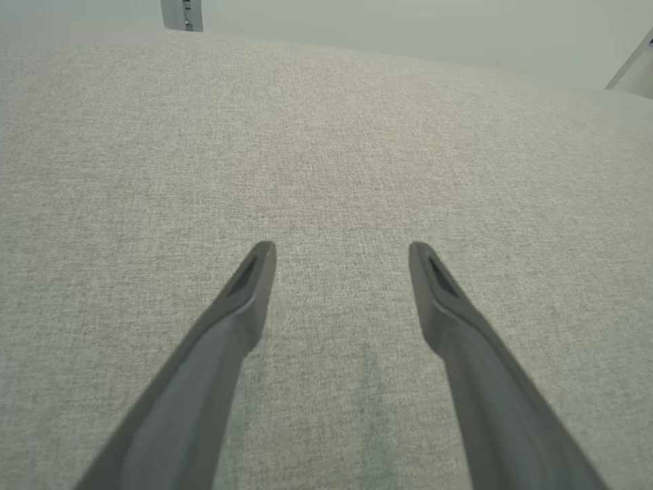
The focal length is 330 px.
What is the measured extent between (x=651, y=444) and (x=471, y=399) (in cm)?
16.0

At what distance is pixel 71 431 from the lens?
0.110m

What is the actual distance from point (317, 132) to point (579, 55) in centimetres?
78.5

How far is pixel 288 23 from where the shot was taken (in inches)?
22.14

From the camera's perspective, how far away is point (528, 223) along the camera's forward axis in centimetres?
19.6

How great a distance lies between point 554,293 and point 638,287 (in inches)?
2.52

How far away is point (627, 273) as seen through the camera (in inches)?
7.47

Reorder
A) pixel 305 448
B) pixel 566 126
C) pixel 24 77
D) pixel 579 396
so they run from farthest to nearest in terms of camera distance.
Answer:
pixel 566 126
pixel 24 77
pixel 579 396
pixel 305 448

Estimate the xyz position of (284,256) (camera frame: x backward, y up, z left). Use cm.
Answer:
(-15.6, -0.5, 1.9)

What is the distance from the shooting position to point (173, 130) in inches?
7.61

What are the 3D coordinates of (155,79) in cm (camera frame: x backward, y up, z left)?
(-22.5, 11.5, 11.8)

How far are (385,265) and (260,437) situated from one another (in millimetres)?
90

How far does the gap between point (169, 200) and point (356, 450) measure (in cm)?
13.8

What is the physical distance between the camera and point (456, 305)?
0.252 ft

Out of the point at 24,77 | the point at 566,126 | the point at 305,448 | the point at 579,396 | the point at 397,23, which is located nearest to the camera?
the point at 305,448

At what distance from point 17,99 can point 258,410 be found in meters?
0.233

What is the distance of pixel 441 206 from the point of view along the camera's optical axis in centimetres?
19.0

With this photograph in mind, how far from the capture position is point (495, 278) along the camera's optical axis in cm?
16.9

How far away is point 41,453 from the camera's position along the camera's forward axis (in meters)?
0.105

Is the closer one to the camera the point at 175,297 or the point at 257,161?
the point at 175,297

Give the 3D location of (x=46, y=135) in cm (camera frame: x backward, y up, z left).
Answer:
(-17.7, 6.0, 15.4)

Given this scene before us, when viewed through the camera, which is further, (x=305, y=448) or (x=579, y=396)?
(x=579, y=396)

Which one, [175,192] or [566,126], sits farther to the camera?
[566,126]
